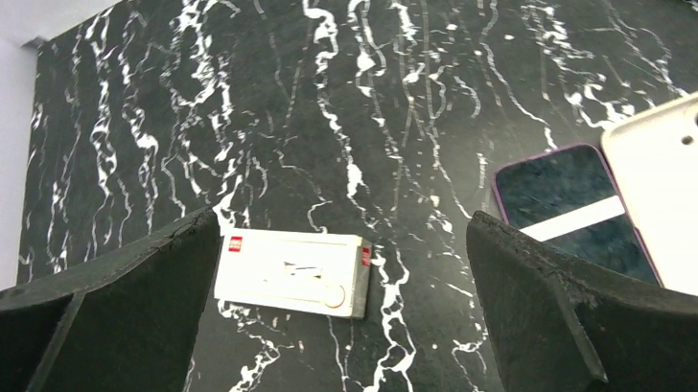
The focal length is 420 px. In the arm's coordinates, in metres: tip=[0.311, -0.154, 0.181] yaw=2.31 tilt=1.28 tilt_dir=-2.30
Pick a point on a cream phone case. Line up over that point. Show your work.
Cream phone case: at (682, 149)
Spot straight below the gripper: (419, 278)
Error right in the picture ≈ 0.173 m
Error up in the picture ≈ 0.071 m
Picture right, in the arm's axes = (cos(yaw), sin(yaw)) = (cos(2.31), sin(2.31)) = (-0.674, 0.739)
Picture up, in the arm's axes = (-sin(yaw), cos(yaw)) = (-0.739, -0.674)
Move = error right × picture right + error up × picture up = 0.173 × (-0.674, 0.739) + 0.071 × (-0.739, -0.674) = (-0.169, 0.080) m
Goal = tip + move = (0.311, -0.154) + (-0.169, 0.080) = (0.142, -0.074) m
Length of the move = √((-0.169)² + 0.080²) = 0.187 m
Lined up before the move (within 0.02 m)? 0.187 ≥ 0.02, so no
